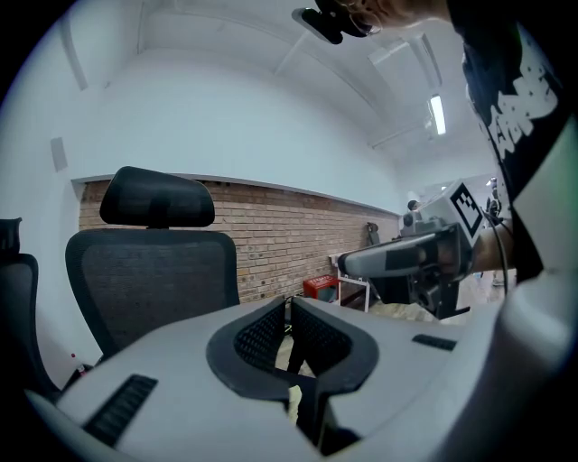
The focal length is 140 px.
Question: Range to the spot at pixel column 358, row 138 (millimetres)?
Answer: About 2100 mm.

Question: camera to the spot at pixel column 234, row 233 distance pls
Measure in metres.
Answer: About 1.050 m.

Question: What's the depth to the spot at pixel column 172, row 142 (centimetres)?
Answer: About 70.4 cm.

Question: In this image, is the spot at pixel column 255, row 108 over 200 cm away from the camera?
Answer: No.

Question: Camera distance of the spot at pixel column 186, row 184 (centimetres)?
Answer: About 40.6 cm.

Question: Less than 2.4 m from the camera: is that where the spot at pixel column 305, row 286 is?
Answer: Yes.

